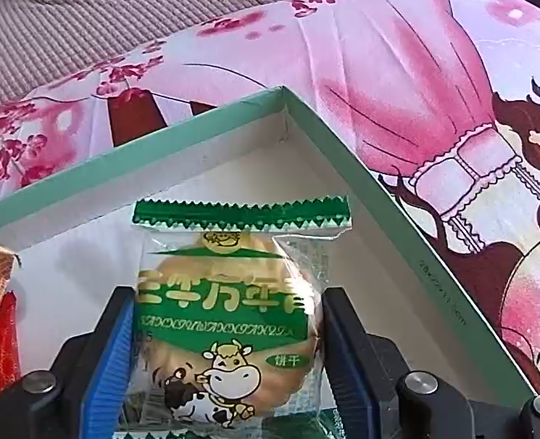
Camera distance of pixel <362, 15>? Give it in mm.

about 270mm

How far back from the lens is pixel <493, 264>? Give it in mm.

about 160mm

Pixel <209, 347> from pixel <493, 264>, distance? Give it in mm.

about 117mm

Am I right that pixel <201, 81> is closer to the camera than pixel <78, 204>, or not? Return a boolean.

false

From where this photo was taken, how far away is pixel <191, 99>? Give it in mm.

about 237mm

So how far away from us is pixel <159, 22> in this picture? Give it in mm.

about 315mm

